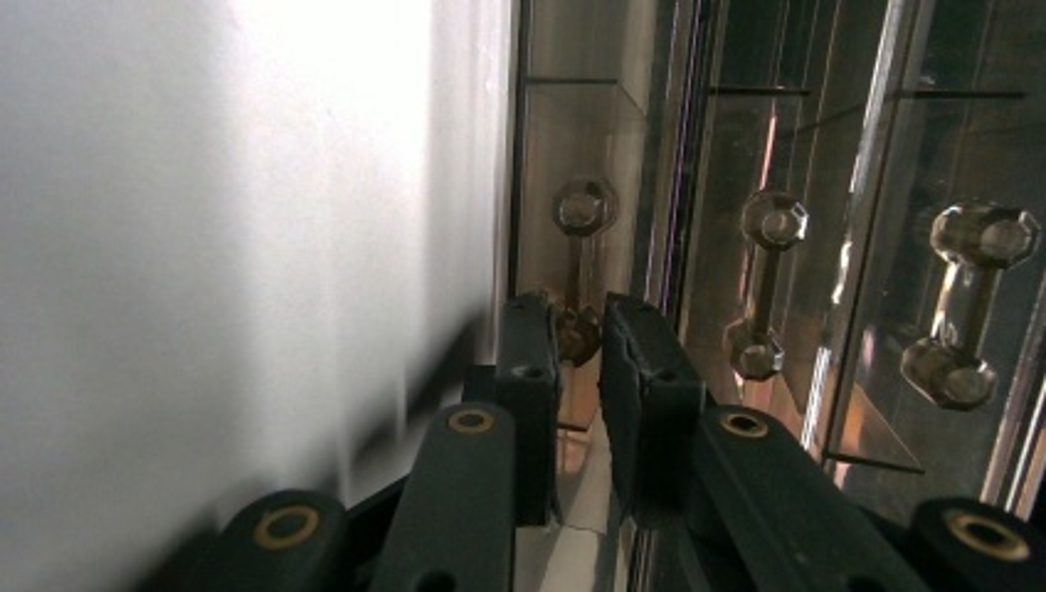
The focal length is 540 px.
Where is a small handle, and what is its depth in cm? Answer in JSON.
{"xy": [985, 233], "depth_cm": 8.6}
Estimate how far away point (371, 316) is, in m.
0.071
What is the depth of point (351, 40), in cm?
6.0
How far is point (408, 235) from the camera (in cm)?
7.7
